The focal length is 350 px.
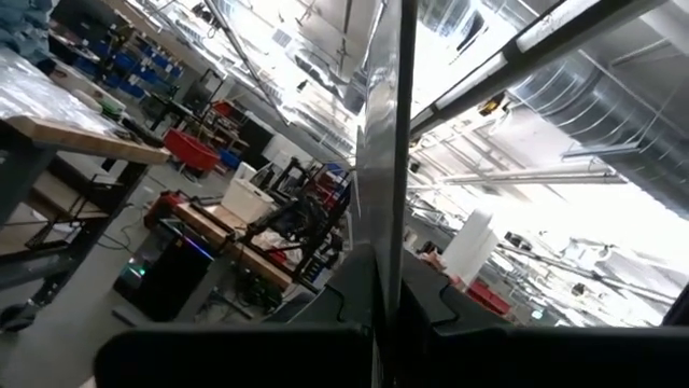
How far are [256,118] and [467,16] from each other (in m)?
3.63

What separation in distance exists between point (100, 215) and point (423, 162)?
14.743ft

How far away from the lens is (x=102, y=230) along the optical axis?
1559 mm

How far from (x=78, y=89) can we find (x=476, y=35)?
2.31 meters

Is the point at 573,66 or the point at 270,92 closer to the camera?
the point at 573,66

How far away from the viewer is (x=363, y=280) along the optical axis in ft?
0.25

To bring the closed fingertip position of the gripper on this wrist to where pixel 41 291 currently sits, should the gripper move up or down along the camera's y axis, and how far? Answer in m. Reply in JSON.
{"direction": "down", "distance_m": 0.408}

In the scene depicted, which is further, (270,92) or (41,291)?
(270,92)

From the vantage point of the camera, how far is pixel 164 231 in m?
2.29

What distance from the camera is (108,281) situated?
2264 mm

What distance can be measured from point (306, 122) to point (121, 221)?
288.1 cm

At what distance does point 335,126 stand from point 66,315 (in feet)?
13.04

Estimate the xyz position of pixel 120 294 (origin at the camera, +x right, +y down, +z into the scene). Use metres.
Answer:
(-1.469, 0.634, 2.238)

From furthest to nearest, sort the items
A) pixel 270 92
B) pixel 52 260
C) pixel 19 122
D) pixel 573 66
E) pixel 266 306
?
pixel 270 92 → pixel 266 306 → pixel 573 66 → pixel 52 260 → pixel 19 122

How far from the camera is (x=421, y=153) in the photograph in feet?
17.56

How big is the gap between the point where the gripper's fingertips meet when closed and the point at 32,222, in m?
1.65

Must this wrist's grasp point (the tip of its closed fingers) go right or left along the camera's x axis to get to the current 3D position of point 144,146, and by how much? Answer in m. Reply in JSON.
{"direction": "left", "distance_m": 0.853}

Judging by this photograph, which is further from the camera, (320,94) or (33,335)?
(320,94)

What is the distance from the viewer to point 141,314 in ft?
7.20

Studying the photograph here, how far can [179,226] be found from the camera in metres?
2.29

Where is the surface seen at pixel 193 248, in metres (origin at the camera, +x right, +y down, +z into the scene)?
(-0.979, 0.329, 2.216)

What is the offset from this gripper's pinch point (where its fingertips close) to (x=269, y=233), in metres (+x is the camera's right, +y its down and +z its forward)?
(-0.540, 0.231, 2.288)

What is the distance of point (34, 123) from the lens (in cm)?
90.3

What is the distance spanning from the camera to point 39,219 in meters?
1.29

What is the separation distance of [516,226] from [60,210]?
16.122 feet

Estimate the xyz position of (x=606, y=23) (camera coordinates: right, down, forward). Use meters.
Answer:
(0.936, -0.625, 1.242)

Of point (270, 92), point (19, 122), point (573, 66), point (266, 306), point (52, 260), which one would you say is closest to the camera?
point (19, 122)
